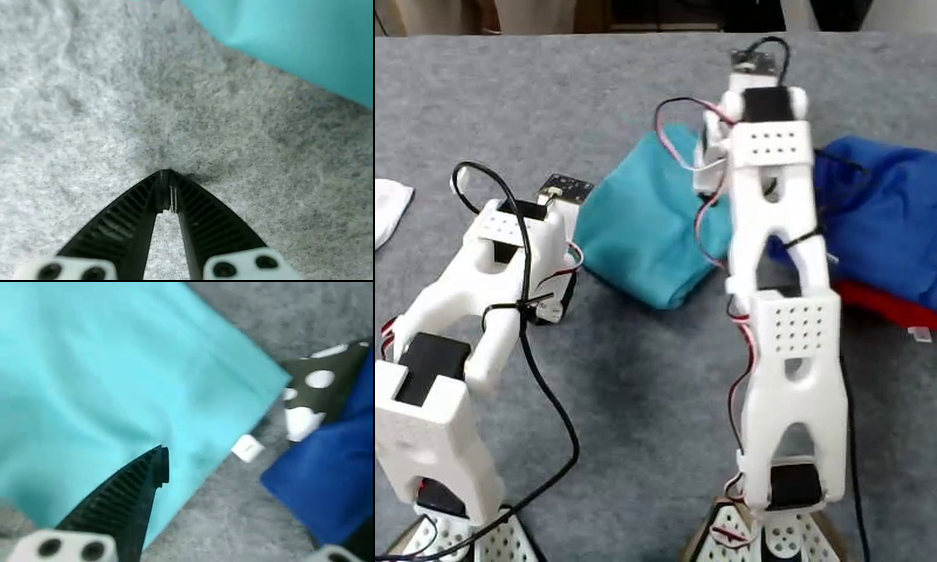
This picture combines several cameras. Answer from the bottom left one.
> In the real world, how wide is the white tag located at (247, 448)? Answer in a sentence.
To grasp the white tag located at (247, 448), the gripper must open about 1.6cm.
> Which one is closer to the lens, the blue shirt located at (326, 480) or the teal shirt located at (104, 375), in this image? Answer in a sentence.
In the depth comparison of the blue shirt located at (326, 480) and the teal shirt located at (104, 375), the closer one is the blue shirt.
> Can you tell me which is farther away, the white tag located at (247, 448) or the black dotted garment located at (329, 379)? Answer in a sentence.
Given the white tag located at (247, 448) and the black dotted garment located at (329, 379), the farther one from the lens is the white tag.
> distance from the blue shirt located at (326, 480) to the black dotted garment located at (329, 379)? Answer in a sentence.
The estimated distance from the black dotted garment located at (329, 379) to the blue shirt located at (326, 480) is 5.0cm.
